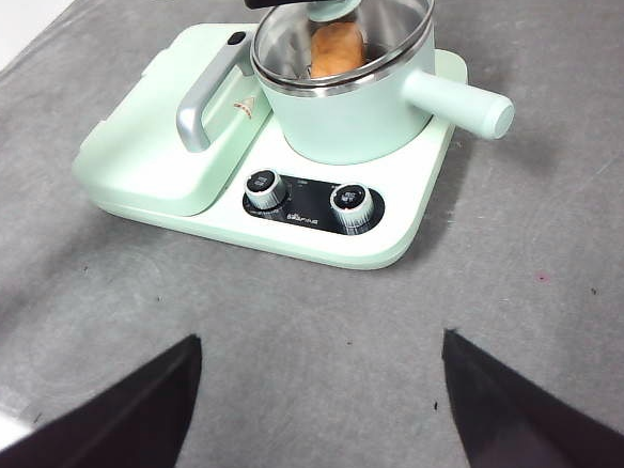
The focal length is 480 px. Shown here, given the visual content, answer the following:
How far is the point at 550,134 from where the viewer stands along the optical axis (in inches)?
18.11

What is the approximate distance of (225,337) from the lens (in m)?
0.429

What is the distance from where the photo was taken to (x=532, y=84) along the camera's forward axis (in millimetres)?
503

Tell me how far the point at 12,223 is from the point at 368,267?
1.547ft

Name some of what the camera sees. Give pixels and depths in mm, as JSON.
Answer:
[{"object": "orange-brown potato", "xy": [337, 48], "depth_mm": 400}, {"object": "steamer", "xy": [359, 107], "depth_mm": 380}]

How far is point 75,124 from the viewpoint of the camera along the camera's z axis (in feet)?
2.308

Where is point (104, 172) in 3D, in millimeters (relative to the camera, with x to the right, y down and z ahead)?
(-201, -59, 471)

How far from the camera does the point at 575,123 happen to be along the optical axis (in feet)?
1.505

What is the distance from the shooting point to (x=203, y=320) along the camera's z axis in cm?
44.6

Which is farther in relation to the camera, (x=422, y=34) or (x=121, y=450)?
(x=422, y=34)

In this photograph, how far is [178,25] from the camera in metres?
0.795

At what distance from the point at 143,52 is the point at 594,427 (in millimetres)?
827

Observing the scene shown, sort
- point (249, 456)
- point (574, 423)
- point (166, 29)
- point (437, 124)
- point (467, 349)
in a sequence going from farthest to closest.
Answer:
point (166, 29), point (437, 124), point (249, 456), point (467, 349), point (574, 423)

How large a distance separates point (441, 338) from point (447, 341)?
0.873 ft

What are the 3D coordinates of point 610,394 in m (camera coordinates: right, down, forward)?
(0.200, 0.108, 0.321)

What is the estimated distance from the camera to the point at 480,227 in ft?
1.389

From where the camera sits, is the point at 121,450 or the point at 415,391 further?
the point at 415,391

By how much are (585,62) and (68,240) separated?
23.53 inches
